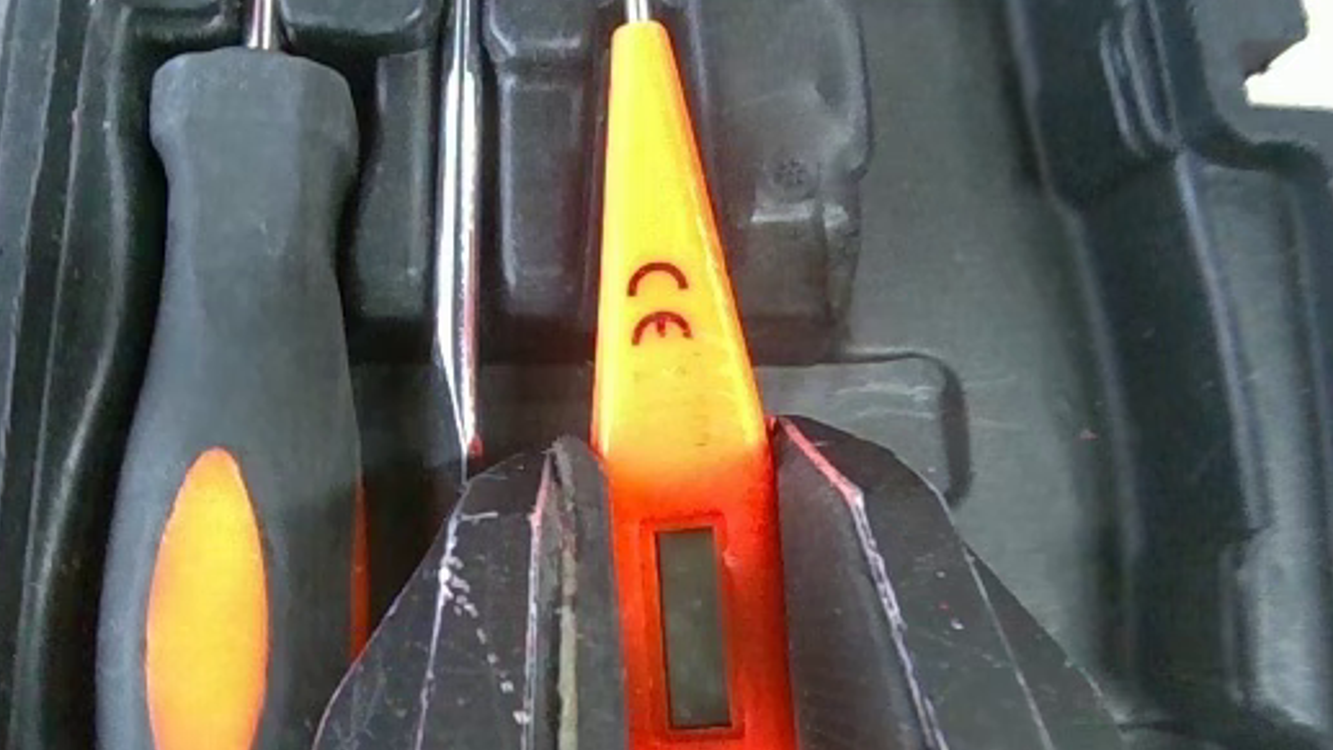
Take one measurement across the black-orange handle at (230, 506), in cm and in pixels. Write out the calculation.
True size: about 2.2 cm
Opposite edges: (120, 495), (354, 519)
Size in the image = sqrt((354 - 120)^2 + (519 - 495)^2) = 235 px
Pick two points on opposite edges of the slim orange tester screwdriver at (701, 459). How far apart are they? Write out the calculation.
True size: about 1.6 cm
Opposite edges: (601, 468), (771, 454)
Size in the image = sqrt((771 - 601)^2 + (468 - 454)^2) = 171 px
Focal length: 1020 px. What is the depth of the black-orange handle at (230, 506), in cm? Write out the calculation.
Distance = focal length * true size / size in the image = 1020 * 2.2 / 235 = 9.5 cm
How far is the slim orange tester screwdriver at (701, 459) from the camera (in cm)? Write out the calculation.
Distance = focal length * true size / size in the image = 1020 * 1.6 / 171 = 9.5 cm
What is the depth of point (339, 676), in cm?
9.4
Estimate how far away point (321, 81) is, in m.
0.107
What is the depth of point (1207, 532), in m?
0.109
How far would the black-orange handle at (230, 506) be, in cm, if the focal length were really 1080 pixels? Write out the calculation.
Distance = focal length * true size / size in the image = 1080 * 2.2 / 235 = 10.1 cm
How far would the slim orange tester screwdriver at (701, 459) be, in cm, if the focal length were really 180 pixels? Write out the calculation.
Distance = focal length * true size / size in the image = 180 * 1.6 / 171 = 1.7 cm
